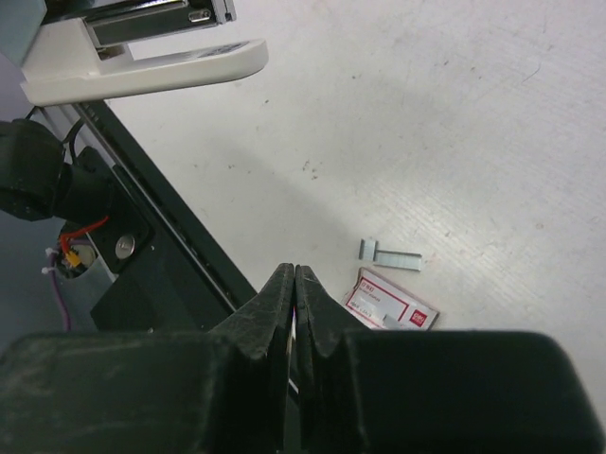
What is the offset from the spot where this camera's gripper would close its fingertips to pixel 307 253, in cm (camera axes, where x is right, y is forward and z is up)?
(0.8, 18.3, -0.6)

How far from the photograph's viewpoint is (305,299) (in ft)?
0.34

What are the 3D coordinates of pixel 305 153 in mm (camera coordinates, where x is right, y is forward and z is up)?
(4, 363, 70)

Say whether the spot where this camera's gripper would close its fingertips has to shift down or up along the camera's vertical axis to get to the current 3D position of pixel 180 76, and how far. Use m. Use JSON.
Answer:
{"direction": "up", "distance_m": 0.071}

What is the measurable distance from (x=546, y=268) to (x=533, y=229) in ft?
0.09

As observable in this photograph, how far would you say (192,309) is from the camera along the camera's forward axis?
0.37 metres

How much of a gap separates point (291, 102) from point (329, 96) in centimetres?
4.2

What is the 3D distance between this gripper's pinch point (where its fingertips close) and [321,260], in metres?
0.18

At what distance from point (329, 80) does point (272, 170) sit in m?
0.11

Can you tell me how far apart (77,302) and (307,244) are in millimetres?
306

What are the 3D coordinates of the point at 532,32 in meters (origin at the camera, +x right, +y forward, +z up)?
(0.189, 0.301, 0.158)

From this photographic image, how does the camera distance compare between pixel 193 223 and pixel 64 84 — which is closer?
pixel 64 84

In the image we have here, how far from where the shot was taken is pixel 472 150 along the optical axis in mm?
295

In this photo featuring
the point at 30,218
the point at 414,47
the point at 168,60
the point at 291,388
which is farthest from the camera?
the point at 30,218

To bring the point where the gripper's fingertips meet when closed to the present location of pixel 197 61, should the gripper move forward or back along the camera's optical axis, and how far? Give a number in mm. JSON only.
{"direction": "back", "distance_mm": 23}

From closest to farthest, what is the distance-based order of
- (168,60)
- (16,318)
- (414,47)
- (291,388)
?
(168,60) → (291,388) → (414,47) → (16,318)

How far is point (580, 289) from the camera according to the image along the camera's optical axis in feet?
0.79

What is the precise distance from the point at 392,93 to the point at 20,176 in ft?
1.15

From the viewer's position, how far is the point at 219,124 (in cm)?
42.5

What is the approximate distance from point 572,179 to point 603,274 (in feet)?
0.22

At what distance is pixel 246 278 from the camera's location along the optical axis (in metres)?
0.35

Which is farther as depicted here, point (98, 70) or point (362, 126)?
point (362, 126)

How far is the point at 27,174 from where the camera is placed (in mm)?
345

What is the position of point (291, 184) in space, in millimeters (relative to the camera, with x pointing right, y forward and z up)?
(-10, 360, 39)

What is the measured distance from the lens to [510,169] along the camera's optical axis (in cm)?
27.9

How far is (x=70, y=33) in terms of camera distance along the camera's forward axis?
131 mm

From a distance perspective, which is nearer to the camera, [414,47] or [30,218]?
[414,47]
